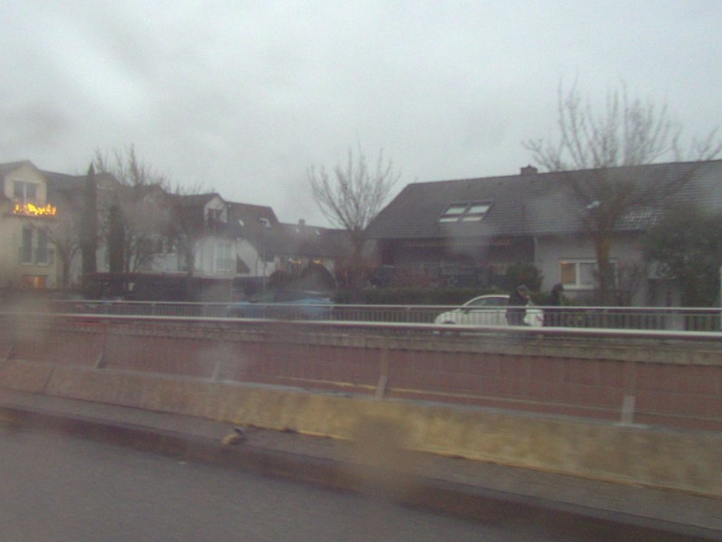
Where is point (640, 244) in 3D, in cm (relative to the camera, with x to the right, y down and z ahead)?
(1231, -113, 3307)

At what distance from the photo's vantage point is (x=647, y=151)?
14.9 m

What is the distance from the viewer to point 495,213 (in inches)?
1476

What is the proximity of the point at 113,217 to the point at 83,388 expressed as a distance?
3013 cm

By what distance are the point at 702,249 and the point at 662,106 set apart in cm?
1328

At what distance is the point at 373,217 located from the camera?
18.3 metres

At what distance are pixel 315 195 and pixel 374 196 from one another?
1.62 m

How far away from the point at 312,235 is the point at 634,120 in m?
63.8

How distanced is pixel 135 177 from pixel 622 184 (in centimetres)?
2893

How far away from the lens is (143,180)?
37.2 metres

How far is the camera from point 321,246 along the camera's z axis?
248 feet

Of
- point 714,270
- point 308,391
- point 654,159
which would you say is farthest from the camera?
point 714,270

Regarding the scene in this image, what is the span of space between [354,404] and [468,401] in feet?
9.00

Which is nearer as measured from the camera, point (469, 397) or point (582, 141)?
point (469, 397)

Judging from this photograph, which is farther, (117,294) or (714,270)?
(117,294)

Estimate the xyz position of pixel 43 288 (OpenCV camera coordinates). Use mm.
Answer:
(-19579, 1050, 40679)

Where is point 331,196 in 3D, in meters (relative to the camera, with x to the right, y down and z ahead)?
(-0.81, -1.88, 18.31)

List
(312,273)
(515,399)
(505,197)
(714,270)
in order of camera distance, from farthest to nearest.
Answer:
1. (505,197)
2. (312,273)
3. (714,270)
4. (515,399)

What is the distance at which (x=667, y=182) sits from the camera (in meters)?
15.3

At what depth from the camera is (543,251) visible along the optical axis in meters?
35.1

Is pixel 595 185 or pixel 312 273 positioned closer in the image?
pixel 595 185

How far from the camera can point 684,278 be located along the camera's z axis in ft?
95.5

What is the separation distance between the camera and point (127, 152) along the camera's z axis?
1488 inches
